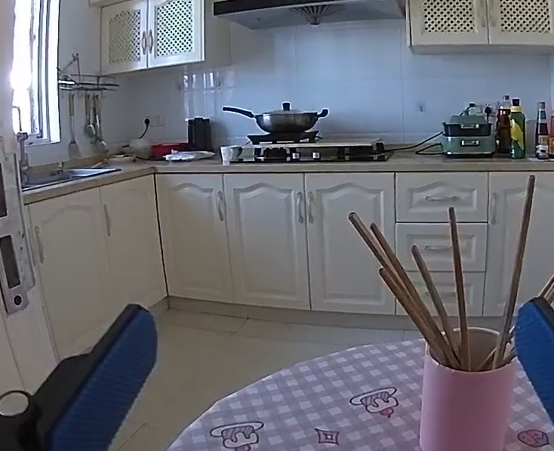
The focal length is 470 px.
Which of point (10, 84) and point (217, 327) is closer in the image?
point (10, 84)

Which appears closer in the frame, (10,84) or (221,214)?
(10,84)

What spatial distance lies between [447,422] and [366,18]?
89.95 inches

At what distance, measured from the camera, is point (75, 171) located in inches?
88.17

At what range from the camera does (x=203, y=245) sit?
2325 millimetres

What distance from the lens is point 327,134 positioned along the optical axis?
2.49 metres

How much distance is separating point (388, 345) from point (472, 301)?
1.53 meters

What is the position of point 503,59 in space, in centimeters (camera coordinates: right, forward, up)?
(115.1, 207.3, 83.9)

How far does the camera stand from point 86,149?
2.57 metres

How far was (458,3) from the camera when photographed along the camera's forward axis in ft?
6.11

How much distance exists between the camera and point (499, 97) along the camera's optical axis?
2.14 m

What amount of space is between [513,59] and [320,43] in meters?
1.05

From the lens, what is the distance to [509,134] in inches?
75.19

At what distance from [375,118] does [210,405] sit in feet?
5.39

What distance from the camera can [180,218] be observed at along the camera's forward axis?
2332 mm

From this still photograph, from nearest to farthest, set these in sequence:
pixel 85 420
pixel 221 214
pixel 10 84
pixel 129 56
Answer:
pixel 85 420, pixel 10 84, pixel 221 214, pixel 129 56

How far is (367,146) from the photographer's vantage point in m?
2.11

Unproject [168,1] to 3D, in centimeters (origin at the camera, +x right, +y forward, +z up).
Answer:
(-64.1, 236.1, 122.8)

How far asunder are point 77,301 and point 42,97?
3.931 feet

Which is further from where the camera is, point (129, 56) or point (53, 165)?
point (129, 56)

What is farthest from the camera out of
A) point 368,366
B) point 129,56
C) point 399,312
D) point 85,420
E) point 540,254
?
point 129,56

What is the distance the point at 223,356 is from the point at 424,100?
161.1 centimetres

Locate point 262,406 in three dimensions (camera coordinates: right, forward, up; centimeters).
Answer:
(-2.0, 48.4, -19.7)
